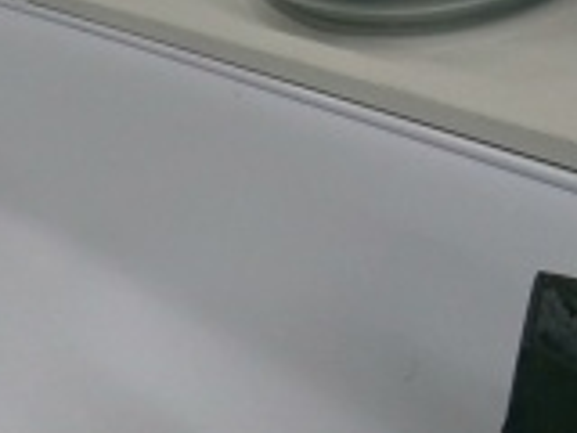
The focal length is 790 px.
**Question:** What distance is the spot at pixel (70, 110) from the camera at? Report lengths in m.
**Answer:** 0.275 m

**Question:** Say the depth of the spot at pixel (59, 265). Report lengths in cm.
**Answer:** 21.9 cm

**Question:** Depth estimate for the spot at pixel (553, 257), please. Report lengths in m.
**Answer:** 0.199 m

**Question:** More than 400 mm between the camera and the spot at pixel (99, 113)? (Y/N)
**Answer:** N

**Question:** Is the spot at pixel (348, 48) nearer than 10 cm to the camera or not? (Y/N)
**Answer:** N

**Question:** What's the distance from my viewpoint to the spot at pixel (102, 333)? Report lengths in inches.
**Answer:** 7.8 in

